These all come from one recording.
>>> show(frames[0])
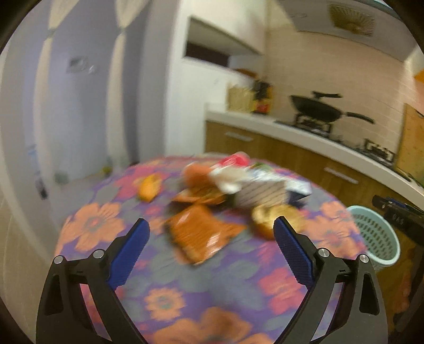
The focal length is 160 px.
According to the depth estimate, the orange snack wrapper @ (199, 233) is 19 centimetres from the camera.
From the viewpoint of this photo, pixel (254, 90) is 96 centimetres away.
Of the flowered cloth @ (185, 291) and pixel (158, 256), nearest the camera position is the flowered cloth @ (185, 291).
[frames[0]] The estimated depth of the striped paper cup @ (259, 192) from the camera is 24 centimetres.
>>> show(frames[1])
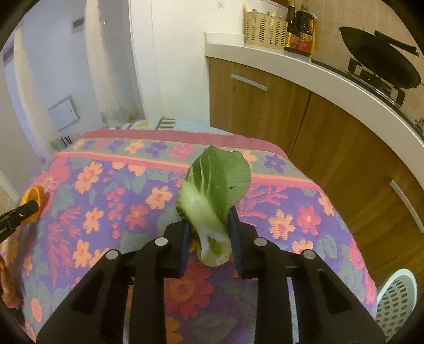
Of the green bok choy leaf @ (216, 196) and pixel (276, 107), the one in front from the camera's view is the green bok choy leaf @ (216, 196).
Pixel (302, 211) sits 14 centimetres from the camera.
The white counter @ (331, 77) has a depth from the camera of 19 centimetres.
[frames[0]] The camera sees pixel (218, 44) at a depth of 89 centimetres.
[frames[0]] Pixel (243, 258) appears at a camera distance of 19 centimetres.
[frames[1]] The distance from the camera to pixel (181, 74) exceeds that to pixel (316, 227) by 36 centimetres.
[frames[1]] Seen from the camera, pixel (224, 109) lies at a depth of 55 centimetres.
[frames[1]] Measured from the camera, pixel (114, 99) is 67 centimetres away.
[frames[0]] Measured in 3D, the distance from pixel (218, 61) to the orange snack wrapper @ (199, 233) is 139 centimetres.
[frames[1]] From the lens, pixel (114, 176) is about 18 centimetres away.
